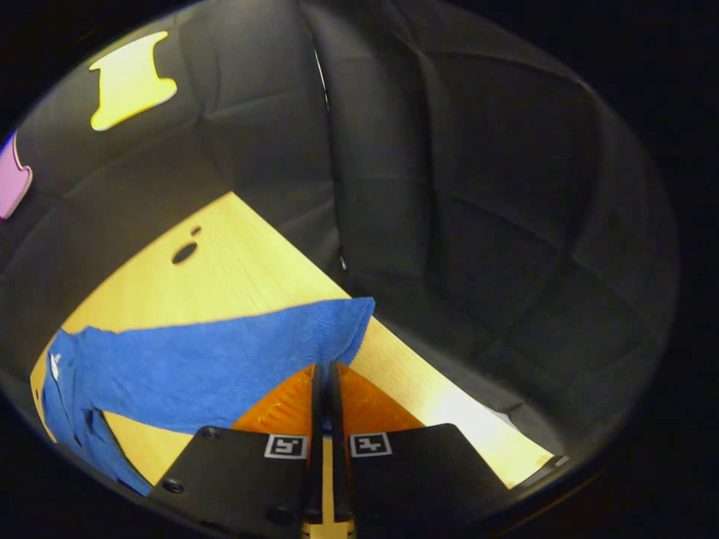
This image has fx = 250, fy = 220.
The depth of the surface at (292, 202) exceeds that of the table at (246, 261) by 12.1 inches.
The camera is separated from the surface at (207, 342) by 7.4 inches.
Measured from the camera, the surface at (523, 277) is 14.7 inches away.
As the crow flies, the surface at (288, 388) to the table at (246, 261) is 8.6 inches.
